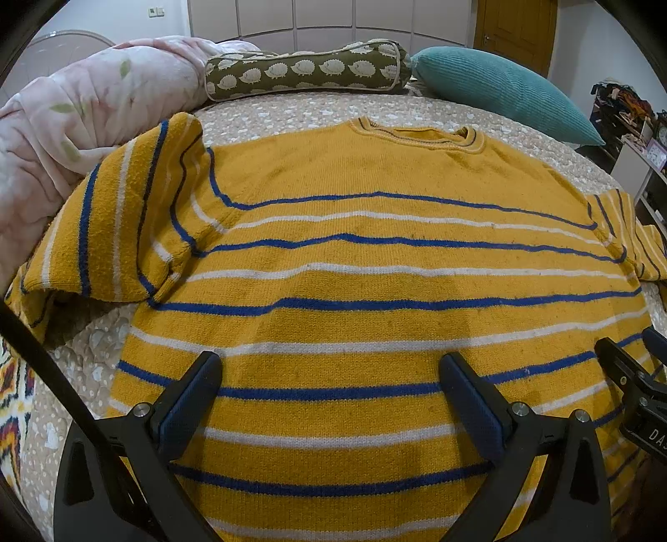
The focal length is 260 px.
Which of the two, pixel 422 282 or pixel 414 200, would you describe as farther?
pixel 414 200

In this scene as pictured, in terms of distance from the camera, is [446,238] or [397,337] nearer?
[397,337]

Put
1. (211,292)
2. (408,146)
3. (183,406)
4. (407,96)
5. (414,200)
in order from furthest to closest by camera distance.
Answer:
(407,96)
(408,146)
(414,200)
(211,292)
(183,406)

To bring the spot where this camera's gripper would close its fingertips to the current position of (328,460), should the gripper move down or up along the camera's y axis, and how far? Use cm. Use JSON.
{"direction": "down", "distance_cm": 3.1}

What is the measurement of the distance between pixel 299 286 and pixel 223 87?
1.630 ft

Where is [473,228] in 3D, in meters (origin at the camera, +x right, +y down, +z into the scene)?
(0.092, -0.033, 0.146)

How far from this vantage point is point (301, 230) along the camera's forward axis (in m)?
0.146

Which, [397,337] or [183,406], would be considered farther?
[397,337]

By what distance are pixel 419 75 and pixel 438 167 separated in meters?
0.310

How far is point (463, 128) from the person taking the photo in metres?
0.240

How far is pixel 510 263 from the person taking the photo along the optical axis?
129 millimetres

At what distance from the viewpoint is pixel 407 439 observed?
0.264 feet

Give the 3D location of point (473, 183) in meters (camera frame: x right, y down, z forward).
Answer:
(0.117, -0.080, 0.179)

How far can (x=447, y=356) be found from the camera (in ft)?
0.310

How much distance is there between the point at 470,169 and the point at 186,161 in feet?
0.789

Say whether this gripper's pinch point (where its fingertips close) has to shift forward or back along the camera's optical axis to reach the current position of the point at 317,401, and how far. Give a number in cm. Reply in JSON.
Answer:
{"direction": "back", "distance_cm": 4.0}

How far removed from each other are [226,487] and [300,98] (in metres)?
0.492

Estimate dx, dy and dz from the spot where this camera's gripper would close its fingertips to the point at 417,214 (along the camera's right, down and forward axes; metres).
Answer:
(0.054, -0.076, 0.023)

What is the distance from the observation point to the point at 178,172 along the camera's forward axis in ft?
0.494

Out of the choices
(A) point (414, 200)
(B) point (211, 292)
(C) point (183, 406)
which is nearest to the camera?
(C) point (183, 406)

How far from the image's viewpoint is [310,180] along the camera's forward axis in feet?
0.581

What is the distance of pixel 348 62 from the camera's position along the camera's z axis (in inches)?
12.59

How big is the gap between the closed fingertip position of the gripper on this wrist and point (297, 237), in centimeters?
6.3

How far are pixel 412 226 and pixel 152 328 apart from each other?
0.156 m

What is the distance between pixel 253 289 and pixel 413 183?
13.4 centimetres

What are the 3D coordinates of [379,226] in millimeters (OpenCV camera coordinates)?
(28, -31, 147)

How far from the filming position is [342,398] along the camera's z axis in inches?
3.59
